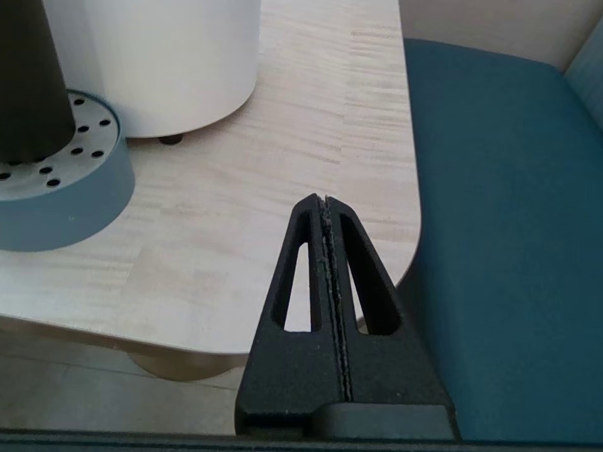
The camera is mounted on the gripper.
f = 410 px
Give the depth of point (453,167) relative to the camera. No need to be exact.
about 32 in
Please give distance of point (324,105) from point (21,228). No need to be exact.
about 12 in
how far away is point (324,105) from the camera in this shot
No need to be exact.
about 16 in
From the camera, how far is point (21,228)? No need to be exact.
about 10 in
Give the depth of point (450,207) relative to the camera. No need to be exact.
about 29 in
